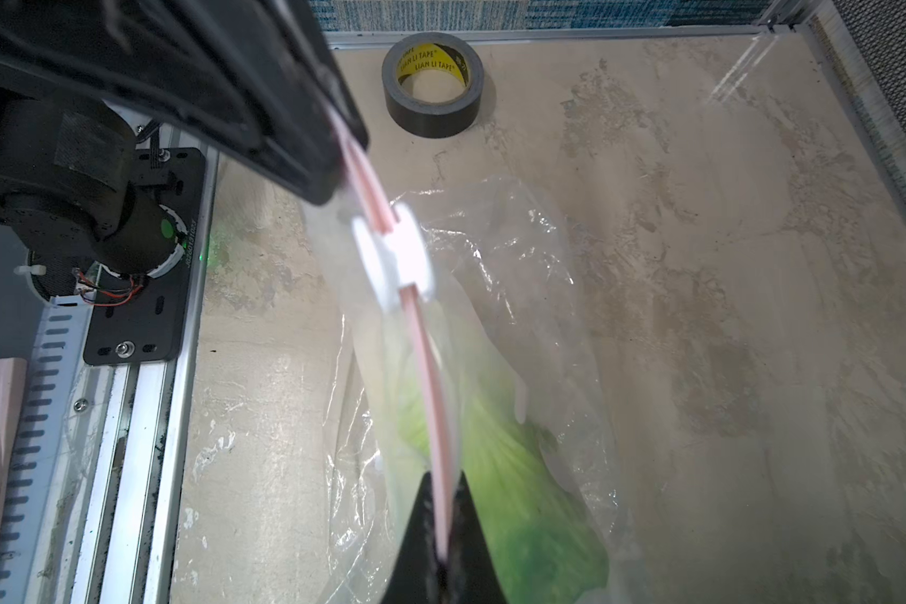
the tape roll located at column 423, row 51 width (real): 0.102m.
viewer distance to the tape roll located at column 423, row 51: 0.398m.
